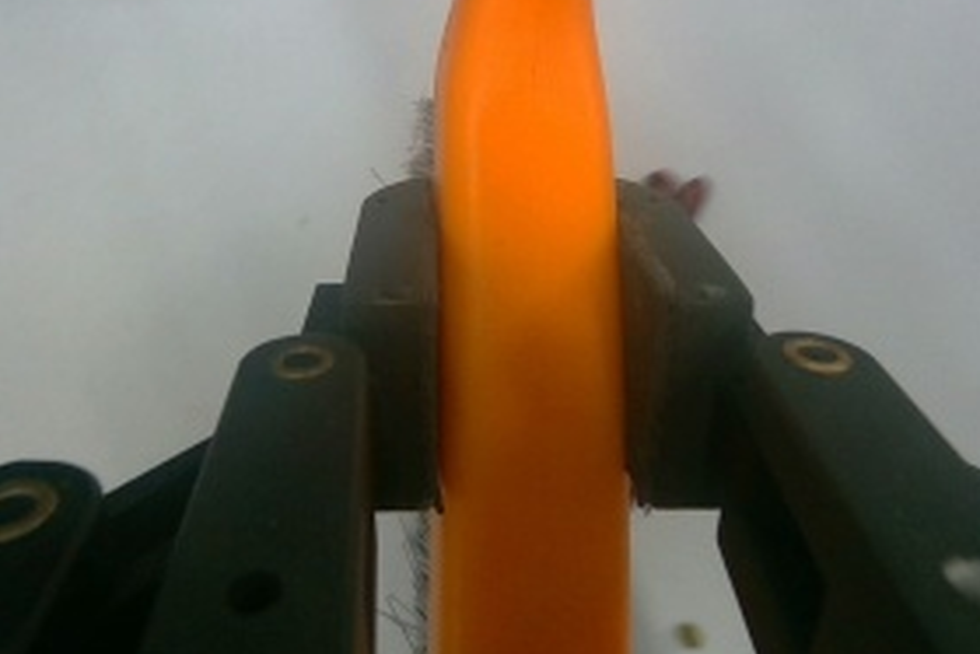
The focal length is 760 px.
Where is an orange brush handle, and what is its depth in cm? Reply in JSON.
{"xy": [533, 526], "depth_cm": 8.0}
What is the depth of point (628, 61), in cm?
20.8
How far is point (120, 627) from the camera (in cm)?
6.0
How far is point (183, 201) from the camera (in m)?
0.21
